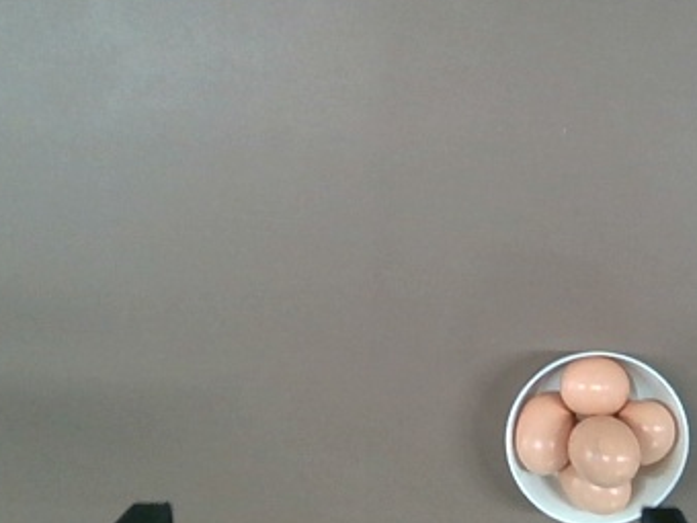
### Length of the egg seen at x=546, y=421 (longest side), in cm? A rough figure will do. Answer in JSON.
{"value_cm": 5}

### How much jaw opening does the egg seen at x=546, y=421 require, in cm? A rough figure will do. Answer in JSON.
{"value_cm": 3}

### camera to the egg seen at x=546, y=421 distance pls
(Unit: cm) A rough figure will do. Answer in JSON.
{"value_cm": 52}

